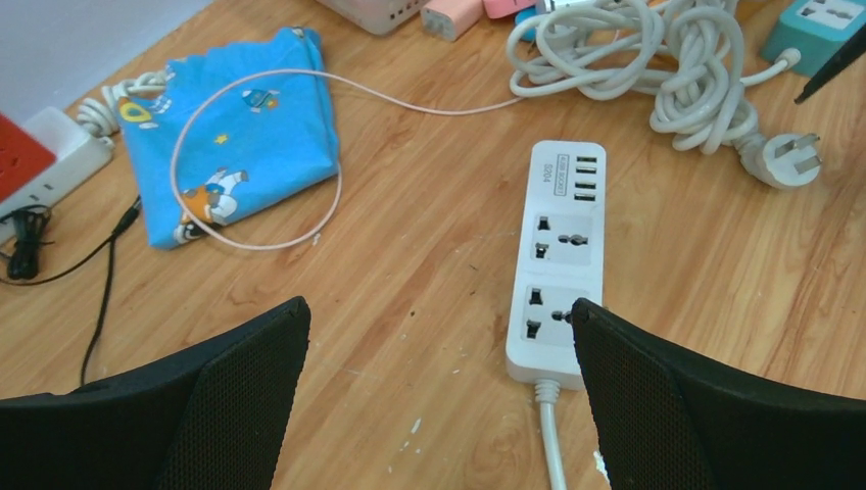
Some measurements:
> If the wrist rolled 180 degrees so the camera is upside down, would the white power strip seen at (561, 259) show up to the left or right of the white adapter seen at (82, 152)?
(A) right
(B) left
(B)
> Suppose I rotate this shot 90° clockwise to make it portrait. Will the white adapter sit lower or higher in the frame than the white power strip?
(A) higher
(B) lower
(A)
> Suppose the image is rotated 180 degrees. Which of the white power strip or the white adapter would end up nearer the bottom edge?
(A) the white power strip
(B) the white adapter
(B)
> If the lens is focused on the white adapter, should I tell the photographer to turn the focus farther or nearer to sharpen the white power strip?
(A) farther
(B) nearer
(B)
